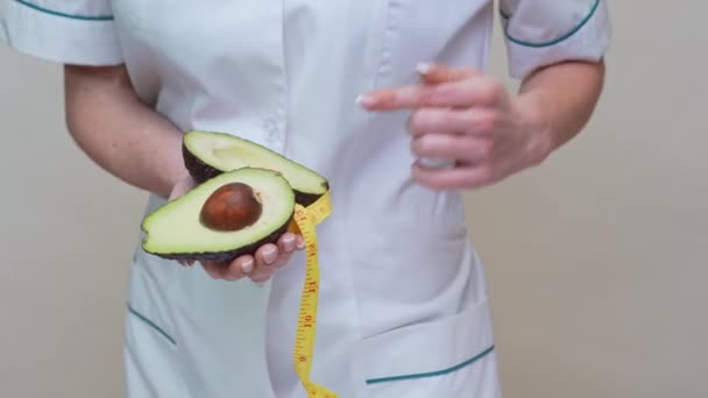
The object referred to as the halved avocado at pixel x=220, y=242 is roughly 0.11 m long.
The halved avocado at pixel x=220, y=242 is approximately 0.06 m in width.
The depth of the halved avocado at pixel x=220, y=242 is 1.03 m.
